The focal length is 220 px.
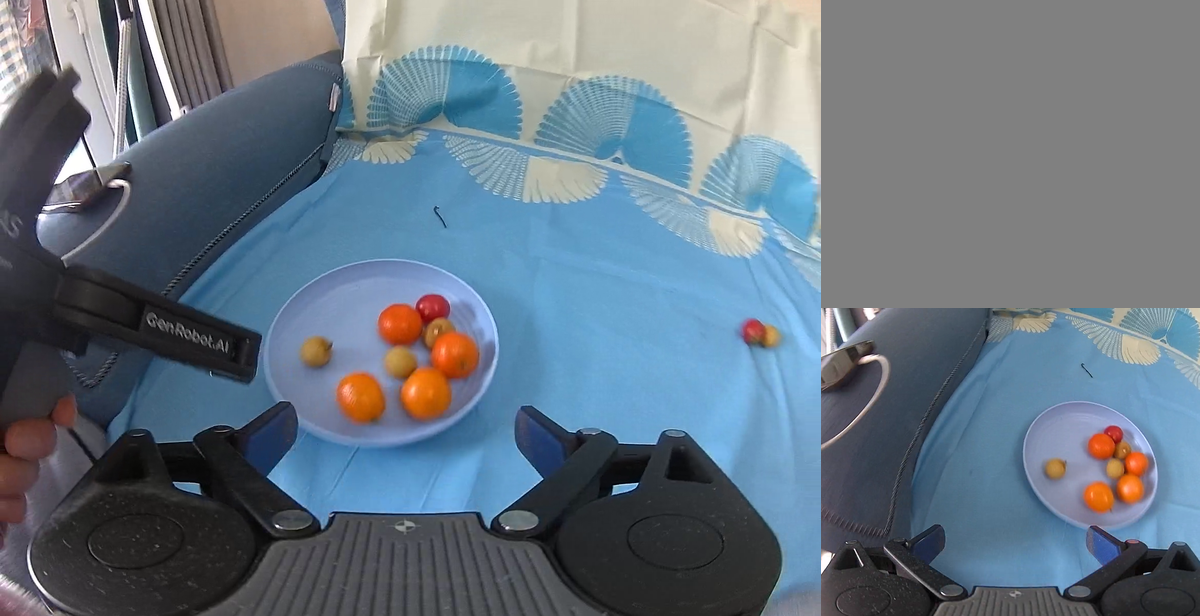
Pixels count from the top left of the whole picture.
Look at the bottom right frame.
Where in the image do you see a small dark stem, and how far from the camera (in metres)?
[1086, 370], 0.385 metres

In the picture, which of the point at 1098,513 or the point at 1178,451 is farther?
the point at 1178,451

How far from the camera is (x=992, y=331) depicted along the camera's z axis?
0.47 meters

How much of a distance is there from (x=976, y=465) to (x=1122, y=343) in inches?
17.85

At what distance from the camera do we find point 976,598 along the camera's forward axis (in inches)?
2.09

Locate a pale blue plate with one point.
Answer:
[1046, 431]

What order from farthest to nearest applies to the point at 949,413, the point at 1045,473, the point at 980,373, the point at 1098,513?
the point at 980,373 → the point at 949,413 → the point at 1045,473 → the point at 1098,513

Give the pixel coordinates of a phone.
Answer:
(830, 366)

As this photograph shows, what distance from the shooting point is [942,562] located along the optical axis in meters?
0.24

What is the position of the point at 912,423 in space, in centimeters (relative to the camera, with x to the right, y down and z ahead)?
(-13.1, -5.3, 26.9)

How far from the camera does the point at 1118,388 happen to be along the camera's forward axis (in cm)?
36.5

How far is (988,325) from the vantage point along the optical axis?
464 millimetres

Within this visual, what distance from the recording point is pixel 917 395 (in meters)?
0.27

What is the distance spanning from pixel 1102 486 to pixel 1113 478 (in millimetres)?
43

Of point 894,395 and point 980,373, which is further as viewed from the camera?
point 980,373

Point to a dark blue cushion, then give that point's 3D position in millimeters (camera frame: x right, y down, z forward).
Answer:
(891, 411), at (-139, -61, 223)

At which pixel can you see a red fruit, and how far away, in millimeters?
(1113, 433), 288 millimeters

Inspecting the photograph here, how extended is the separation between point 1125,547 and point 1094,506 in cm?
15.8

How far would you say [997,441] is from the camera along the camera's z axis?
315 millimetres

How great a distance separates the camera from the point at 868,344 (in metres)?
0.19

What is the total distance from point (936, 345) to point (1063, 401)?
0.23 meters

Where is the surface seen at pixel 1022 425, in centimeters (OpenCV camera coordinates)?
(1.7, -5.5, 32.6)
